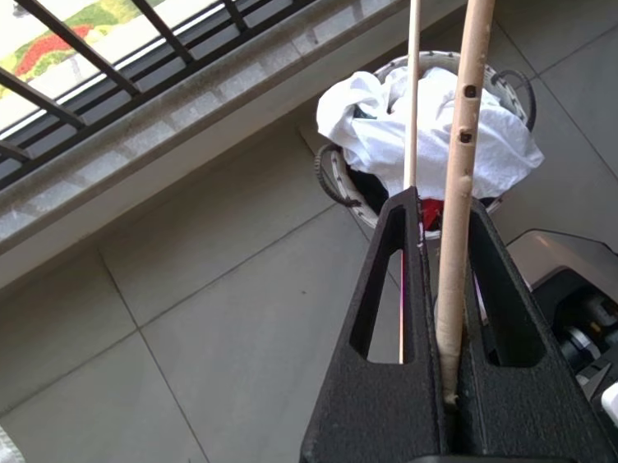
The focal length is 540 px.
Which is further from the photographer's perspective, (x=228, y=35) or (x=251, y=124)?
(x=251, y=124)

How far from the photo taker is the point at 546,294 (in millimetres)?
1013

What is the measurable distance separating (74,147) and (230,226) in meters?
0.402

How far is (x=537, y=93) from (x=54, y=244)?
1.261 meters

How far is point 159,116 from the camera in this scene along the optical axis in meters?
1.211

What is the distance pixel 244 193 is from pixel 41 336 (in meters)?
0.630

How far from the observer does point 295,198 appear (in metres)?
1.414

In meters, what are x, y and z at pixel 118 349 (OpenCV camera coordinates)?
(-0.474, 0.297, 1.436)

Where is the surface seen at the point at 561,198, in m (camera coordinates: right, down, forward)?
(0.635, -0.085, 1.283)

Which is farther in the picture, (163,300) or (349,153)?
(163,300)

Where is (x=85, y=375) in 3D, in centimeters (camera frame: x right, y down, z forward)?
(-55.5, 36.2, 144.0)

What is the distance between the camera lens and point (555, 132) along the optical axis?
131.2 cm

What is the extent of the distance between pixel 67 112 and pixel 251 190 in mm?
467

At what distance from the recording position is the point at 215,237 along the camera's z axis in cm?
143.5

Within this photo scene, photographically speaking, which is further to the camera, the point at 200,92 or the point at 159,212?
the point at 159,212

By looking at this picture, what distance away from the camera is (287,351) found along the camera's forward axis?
1.358m

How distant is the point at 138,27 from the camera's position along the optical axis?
1.071 metres

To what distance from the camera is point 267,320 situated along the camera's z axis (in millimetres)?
1378

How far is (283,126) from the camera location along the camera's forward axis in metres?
1.425

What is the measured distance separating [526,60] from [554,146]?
0.247 meters

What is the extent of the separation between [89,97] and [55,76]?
0.094m
